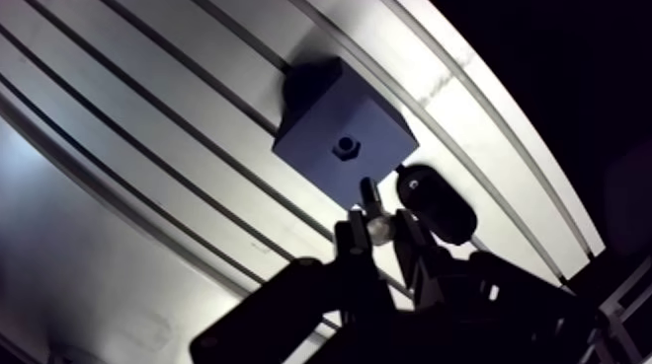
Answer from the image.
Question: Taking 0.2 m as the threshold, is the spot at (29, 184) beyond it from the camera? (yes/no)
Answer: yes

